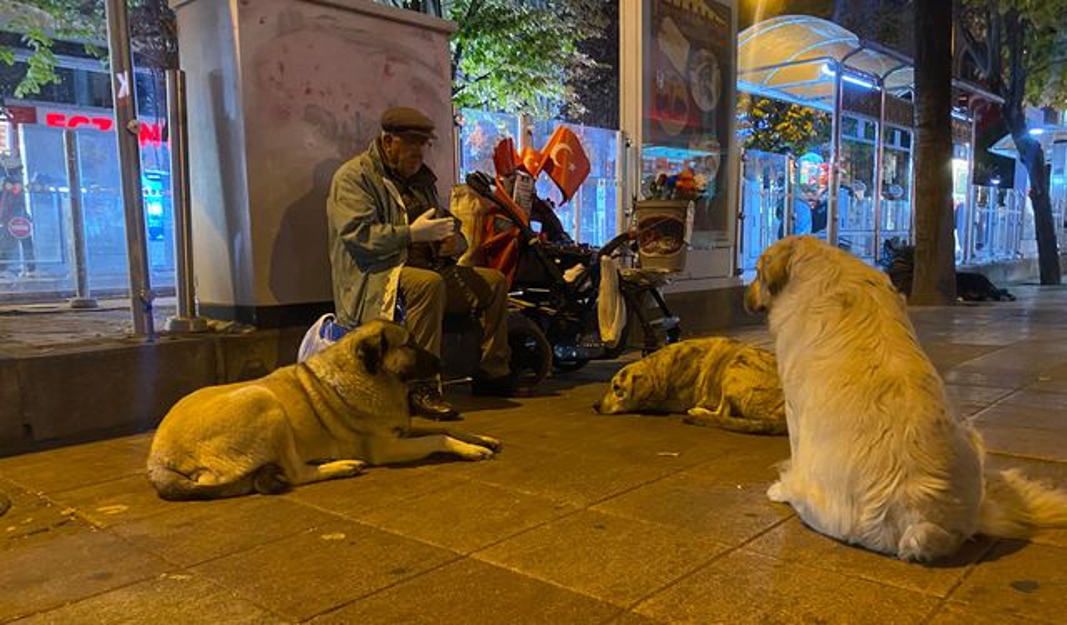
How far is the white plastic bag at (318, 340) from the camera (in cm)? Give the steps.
Opposite edges: (335, 319), (296, 360)
True size ≈ 36.2 cm
Size in pixels = √((335 - 296)² + (360 - 319)²) = 57 px
Focal length ≈ 790 px
Depth = focal length × true size / size in pixels = 790 × 36.2 / 57 = 501.7 cm
